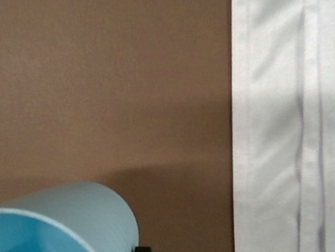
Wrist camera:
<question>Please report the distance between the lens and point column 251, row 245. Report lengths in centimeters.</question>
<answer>I'd estimate 25.0cm.</answer>
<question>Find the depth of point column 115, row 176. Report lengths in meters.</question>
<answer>Its depth is about 0.246m.</answer>
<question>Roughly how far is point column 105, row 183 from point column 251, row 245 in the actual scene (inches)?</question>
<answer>Approximately 4.2in.</answer>
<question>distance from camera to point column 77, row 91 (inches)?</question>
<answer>Somewhere near 9.5in.</answer>
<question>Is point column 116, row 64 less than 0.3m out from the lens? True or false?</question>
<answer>true</answer>
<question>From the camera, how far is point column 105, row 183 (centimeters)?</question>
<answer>It's about 24.6cm away.</answer>
